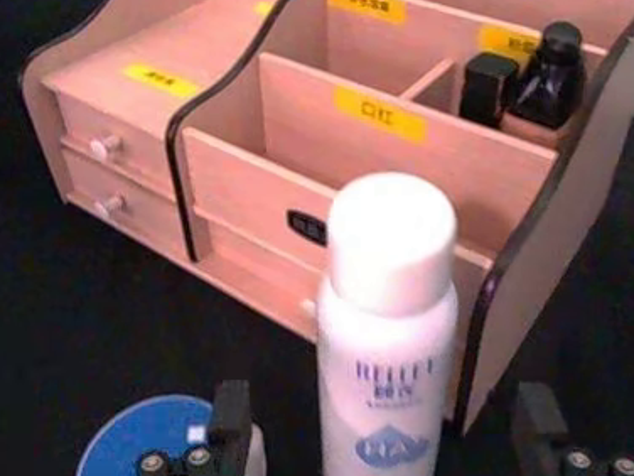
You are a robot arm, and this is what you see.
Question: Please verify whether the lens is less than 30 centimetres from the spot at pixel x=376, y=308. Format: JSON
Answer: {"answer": true}

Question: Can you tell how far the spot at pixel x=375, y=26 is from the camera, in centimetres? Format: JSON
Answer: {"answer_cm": 35}

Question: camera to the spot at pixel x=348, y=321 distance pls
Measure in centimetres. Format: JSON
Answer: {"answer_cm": 19}

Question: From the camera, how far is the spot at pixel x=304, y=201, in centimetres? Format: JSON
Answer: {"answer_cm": 28}

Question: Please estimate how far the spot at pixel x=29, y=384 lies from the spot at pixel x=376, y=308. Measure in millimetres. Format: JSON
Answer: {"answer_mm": 208}

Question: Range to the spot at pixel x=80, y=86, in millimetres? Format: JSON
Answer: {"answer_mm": 357}

